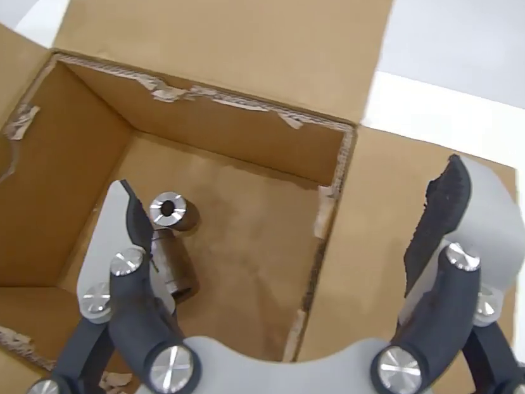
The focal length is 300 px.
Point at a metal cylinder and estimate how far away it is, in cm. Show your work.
Position in the image: (170, 210)
Endpoints: (171, 228), (178, 194)
Apparent size = sqrt((178 - 171)^2 + (228 - 194)^2) = 35 px
Actual size ≈ 3.7 cm
Distance from the camera = focal length * actual size / apparent size = 300 * 3.7 / 35 = 31.7 cm
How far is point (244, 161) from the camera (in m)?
0.395
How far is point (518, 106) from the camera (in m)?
1.101
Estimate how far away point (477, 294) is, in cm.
6.9
